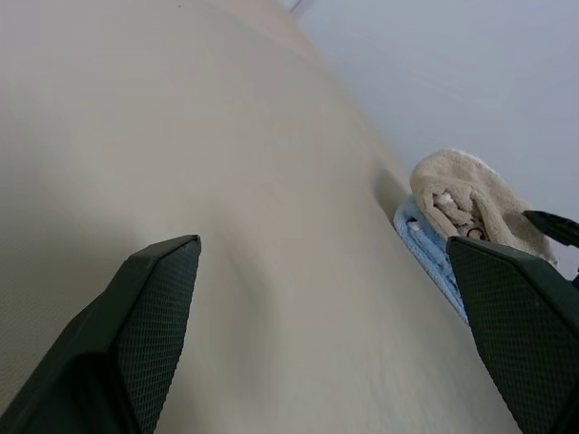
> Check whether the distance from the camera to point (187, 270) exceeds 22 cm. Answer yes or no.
no
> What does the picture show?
A black gripper is over a smooth beige surface, with a beige cloth and a blue cloth piled near the right side.
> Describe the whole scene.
A mostly bare beige surface fills much of the view, with a pale wall behind it. On the right, a fluffy beige cloth rests on a blue one, next to a dark object at the edge. Two black, textured gripper fingers reach in from the bottom corners.
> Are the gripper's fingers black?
Yes, the gripper's fingers are black.
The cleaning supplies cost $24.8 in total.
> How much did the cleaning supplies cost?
The cleaning supplies cost $24.8.
